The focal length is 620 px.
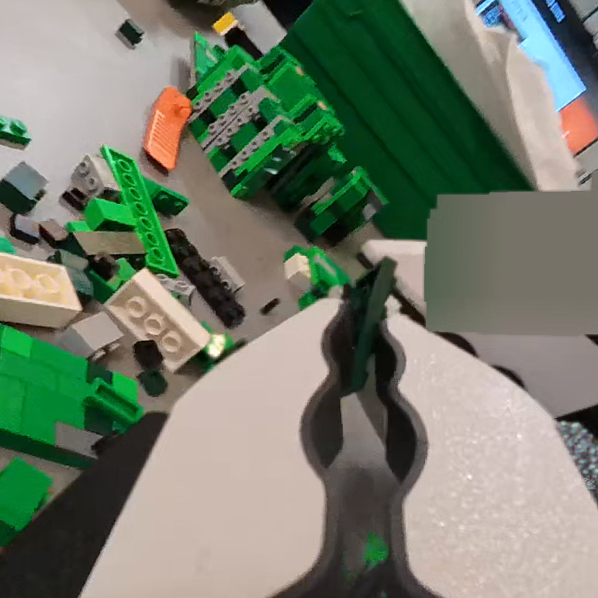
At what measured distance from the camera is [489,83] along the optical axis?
1.614 ft

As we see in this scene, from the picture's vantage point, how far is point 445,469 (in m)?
0.08

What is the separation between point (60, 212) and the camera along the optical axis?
234 millimetres

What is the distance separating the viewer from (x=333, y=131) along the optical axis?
37.1 centimetres

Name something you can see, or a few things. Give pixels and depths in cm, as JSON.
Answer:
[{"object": "part-built green block", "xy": [264, 130], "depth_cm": 35.1}]

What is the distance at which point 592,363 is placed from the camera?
17.1cm

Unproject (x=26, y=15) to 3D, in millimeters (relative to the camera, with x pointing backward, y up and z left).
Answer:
(-308, 122, 117)

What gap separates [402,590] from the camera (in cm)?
6.7

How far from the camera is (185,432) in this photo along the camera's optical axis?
93 mm

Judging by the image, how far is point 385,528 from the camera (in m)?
0.26

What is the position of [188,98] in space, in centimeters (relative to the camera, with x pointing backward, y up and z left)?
(-37.6, 11.0, 5.7)
